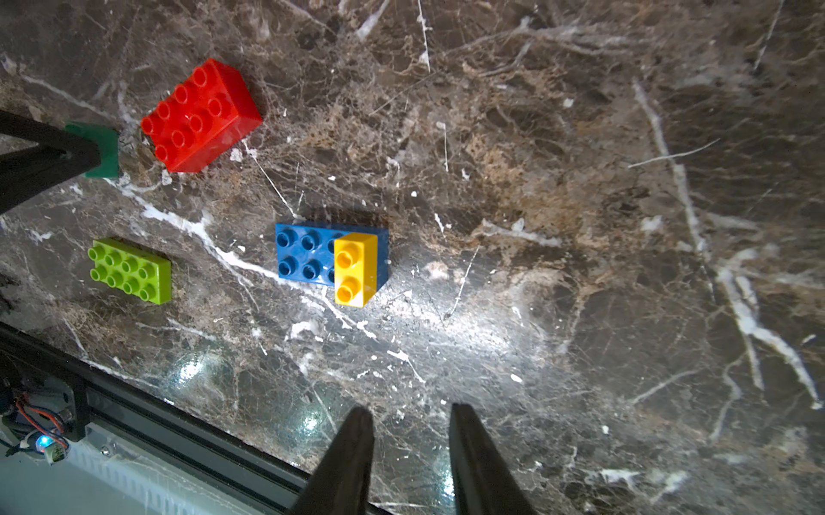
**Question:** How far are the fingers' ends from the yellow brick at <356, 247> (centimeters)?
**Answer:** 8 cm

**Question:** Work out how far left or right the lime-green brick at <127, 269> is from the claw. Report lengths in centimeters.
**Answer:** left by 22 cm

**Question:** Let me know the depth of the blue brick at <305, 242>. Report lengths in centimeters.
**Answer:** 16 cm

**Question:** What is the distance between the camera and the lime-green brick at <127, 269> (centimeters)?
**Answer:** 22 cm

